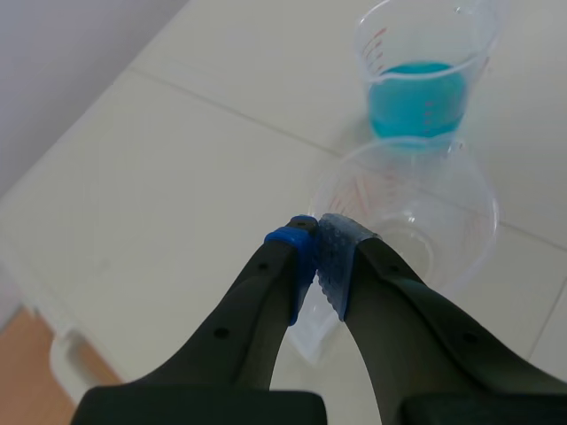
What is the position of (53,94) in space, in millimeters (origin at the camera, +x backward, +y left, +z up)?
(-536, 362, 195)

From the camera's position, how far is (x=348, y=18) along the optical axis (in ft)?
1.263

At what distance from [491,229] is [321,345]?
5.69 inches

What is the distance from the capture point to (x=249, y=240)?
0.297 metres

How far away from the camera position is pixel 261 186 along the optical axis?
0.318 metres

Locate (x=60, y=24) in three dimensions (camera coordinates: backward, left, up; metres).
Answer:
(-0.506, 0.332, 0.287)

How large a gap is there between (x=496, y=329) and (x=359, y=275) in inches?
6.83

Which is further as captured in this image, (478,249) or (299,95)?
(299,95)

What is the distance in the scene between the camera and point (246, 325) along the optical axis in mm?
66

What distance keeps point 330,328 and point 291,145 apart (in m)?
0.171

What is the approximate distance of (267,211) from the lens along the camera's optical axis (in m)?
0.305

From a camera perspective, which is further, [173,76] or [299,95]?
[173,76]

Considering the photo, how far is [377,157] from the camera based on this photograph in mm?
294

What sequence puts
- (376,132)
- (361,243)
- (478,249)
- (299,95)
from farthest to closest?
1. (299,95)
2. (376,132)
3. (478,249)
4. (361,243)

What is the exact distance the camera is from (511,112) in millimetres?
278

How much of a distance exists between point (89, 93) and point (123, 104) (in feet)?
0.658

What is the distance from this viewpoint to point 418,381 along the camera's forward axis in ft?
0.219

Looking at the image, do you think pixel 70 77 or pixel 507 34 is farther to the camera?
pixel 70 77

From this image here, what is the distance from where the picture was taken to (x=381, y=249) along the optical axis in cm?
9.3

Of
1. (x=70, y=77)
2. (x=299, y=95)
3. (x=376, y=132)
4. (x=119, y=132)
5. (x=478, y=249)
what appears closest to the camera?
(x=478, y=249)

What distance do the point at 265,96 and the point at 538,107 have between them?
245mm

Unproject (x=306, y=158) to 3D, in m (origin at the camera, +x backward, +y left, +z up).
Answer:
(-0.317, -0.019, 0.055)

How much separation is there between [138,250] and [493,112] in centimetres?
33.3
